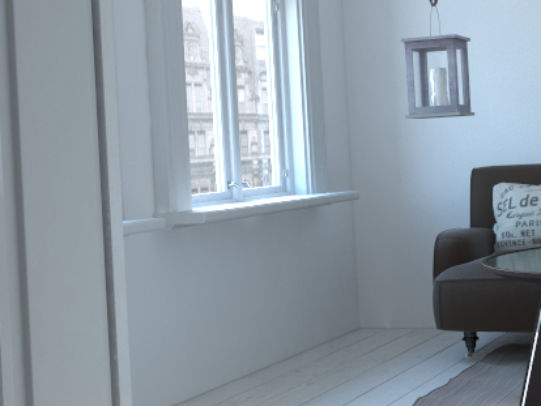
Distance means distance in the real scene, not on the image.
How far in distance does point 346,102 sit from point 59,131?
13.3ft

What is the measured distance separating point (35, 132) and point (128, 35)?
2.32m

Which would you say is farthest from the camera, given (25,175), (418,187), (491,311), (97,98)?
(418,187)

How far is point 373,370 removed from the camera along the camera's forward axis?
5.03 metres

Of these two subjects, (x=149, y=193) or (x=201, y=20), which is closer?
(x=149, y=193)

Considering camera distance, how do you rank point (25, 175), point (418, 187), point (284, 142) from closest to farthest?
point (25, 175) → point (284, 142) → point (418, 187)

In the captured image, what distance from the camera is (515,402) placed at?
4.17 meters

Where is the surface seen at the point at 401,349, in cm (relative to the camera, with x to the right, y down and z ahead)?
(62, 69, 549)

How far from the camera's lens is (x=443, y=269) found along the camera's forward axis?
5.13m

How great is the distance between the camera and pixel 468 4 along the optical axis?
5830 millimetres

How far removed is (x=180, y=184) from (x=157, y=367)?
704 mm

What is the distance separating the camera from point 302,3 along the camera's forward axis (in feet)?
18.4

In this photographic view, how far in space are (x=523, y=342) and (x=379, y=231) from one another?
109 cm

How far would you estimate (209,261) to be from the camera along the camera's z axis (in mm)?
4914

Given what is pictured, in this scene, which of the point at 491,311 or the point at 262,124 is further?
the point at 262,124

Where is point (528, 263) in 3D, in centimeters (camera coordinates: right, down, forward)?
(95, 22, 422)

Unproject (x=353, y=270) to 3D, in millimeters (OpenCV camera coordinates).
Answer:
(442, 361, 6193)

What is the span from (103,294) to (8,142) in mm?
396

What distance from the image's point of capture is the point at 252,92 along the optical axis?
5444mm

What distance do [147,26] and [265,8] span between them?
1.16 meters

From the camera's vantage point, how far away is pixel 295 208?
5.12m

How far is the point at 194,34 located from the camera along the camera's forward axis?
5.00 meters

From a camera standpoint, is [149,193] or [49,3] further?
[149,193]
